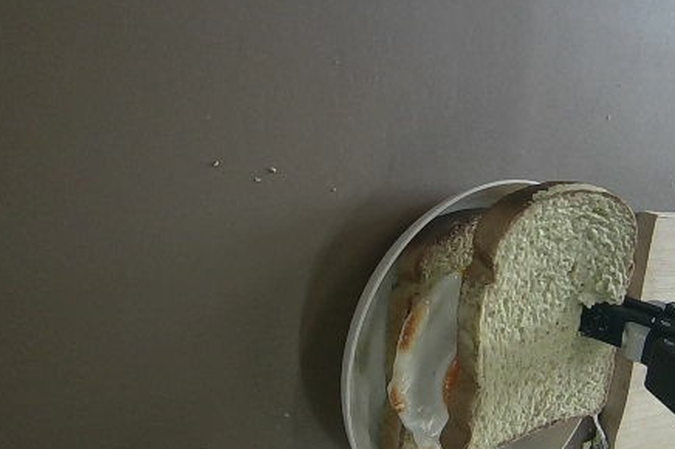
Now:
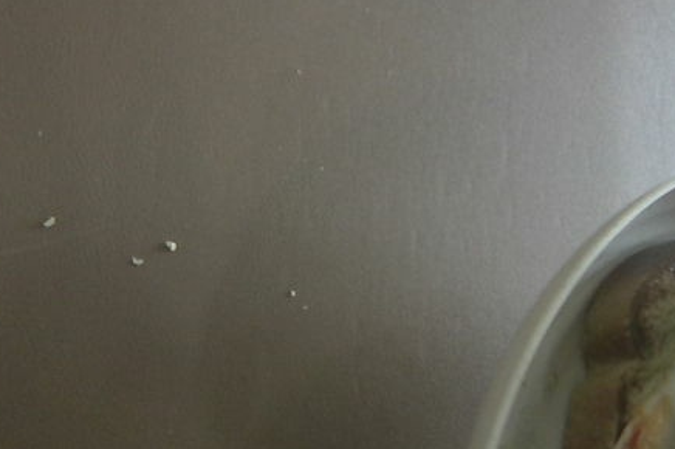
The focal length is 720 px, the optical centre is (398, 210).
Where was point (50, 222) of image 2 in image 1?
[216, 163]
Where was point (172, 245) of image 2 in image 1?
[274, 169]
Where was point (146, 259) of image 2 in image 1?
[261, 178]
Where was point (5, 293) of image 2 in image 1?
[198, 200]
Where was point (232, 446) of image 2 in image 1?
[304, 269]
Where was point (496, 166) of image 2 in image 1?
[447, 105]
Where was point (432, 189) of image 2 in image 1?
[409, 124]
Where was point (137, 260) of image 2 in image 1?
[257, 179]
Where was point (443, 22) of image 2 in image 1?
[421, 17]
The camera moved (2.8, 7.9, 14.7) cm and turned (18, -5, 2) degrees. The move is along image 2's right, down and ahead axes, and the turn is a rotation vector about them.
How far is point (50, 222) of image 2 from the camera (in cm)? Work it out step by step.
In image 1: (216, 163)
Lens distortion: small
Without the rotation = (216, 163) rotated by (-18, 5, -2) degrees = (280, 397)
Parallax in x = 280 - 50 = 230 px
Pixels from centre = 280 - 398 = -118 px
Depth = (focal length * move right - pixels from centre * move ahead) / parallax = (720 * 2.8 - (-118) * 14.7) / 230 = (2016 - (-1734.6)) / 230 = 3750.6 / 230 = 16.3 cm
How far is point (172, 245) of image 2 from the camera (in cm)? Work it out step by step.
In image 1: (274, 169)
Lens distortion: small
Without the rotation = (274, 169) rotated by (-18, 5, -2) degrees = (338, 402)
Parallax in x = 338 - 172 = 166 px
Pixels from centre = 338 - 398 = -60 px
Depth = (focal length * move right - pixels from centre * move ahead) / parallax = (720 * 2.8 - (-60) * 14.7) / 166 = (2016 - (-882)) / 166 = 2898 / 166 = 17.5 cm
